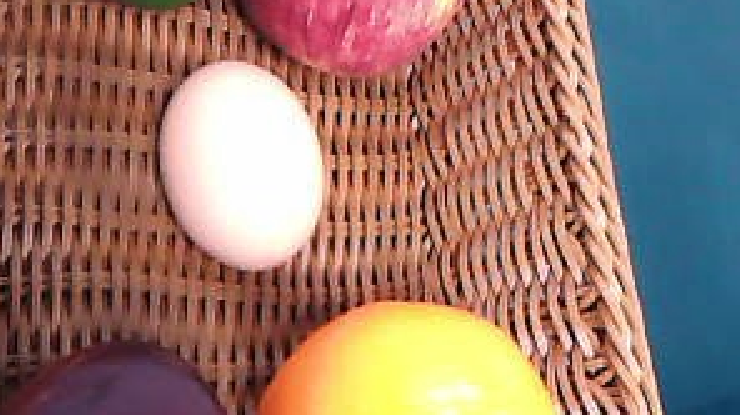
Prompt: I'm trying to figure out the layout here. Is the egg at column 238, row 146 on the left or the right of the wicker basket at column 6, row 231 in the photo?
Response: right

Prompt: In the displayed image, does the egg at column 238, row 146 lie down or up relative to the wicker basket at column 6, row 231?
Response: up

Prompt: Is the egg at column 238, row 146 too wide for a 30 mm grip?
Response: Yes

